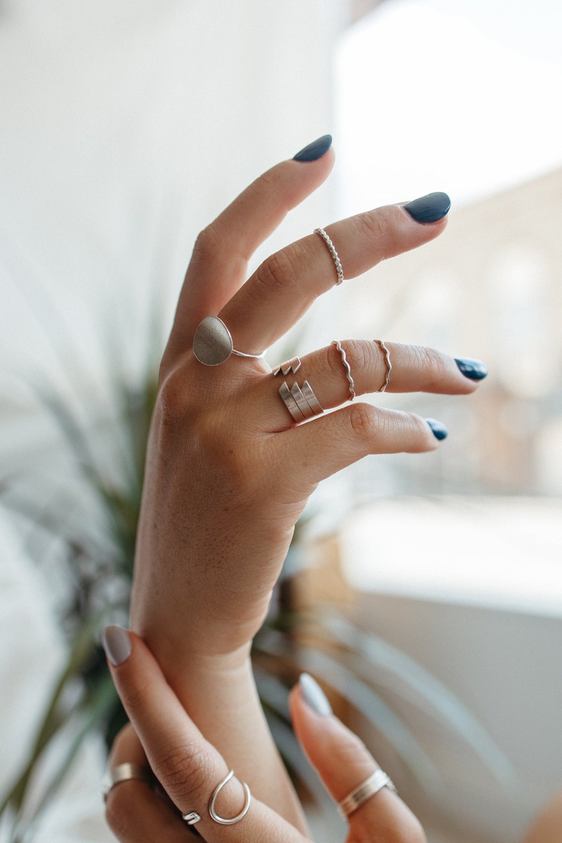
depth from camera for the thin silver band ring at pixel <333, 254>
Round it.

About 20cm

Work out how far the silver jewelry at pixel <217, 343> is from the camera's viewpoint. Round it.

About 20cm

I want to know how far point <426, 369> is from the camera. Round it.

About 21cm

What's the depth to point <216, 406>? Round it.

About 21cm

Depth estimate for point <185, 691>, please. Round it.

About 23cm

